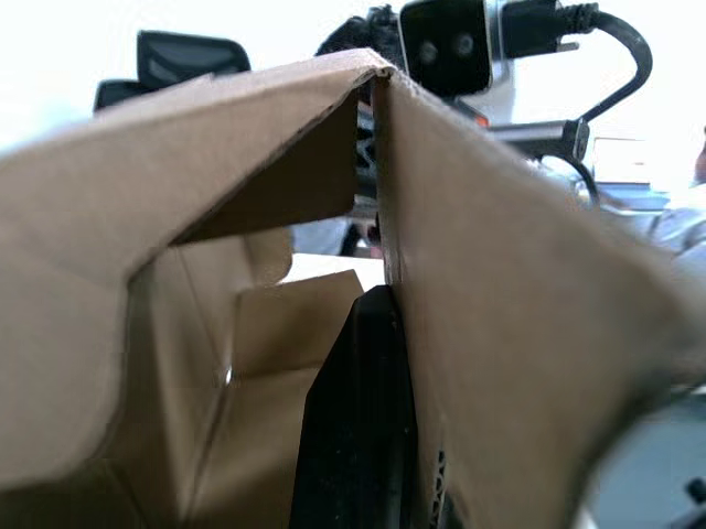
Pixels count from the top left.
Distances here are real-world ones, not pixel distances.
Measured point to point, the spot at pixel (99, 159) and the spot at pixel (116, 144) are 4 mm apart.
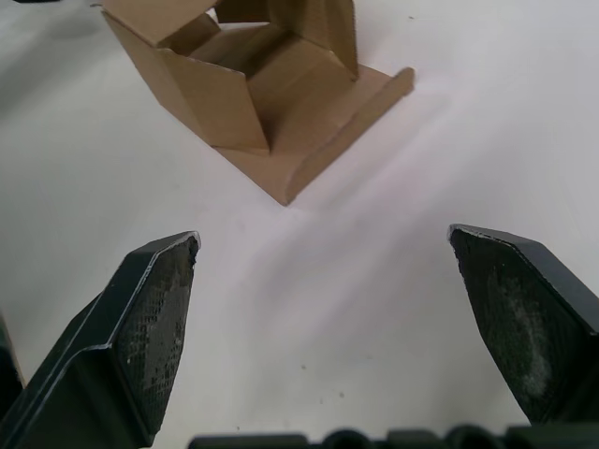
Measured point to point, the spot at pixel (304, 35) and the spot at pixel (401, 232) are 153 mm apart.
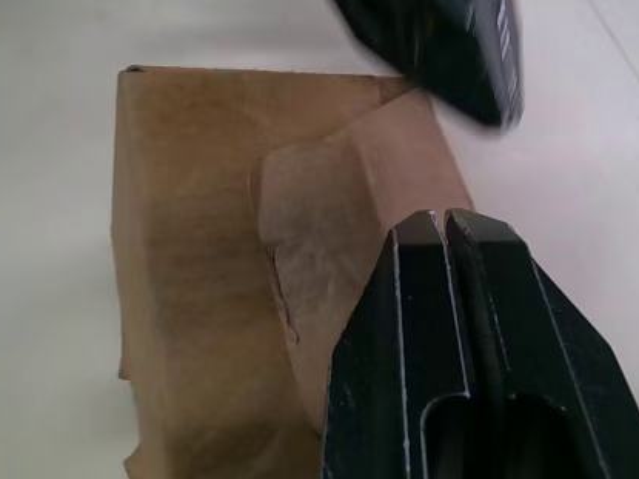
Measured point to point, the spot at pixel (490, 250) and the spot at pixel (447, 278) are 8 mm apart.
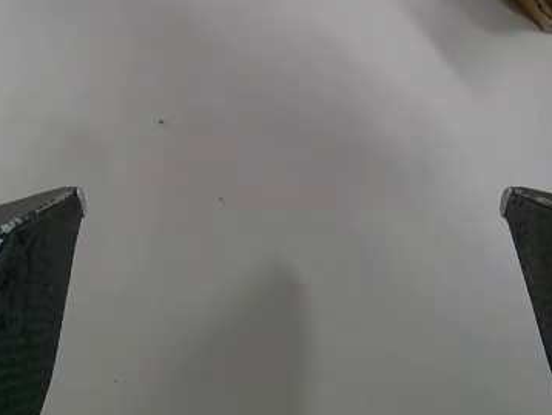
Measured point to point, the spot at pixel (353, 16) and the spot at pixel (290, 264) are 71 mm apart.
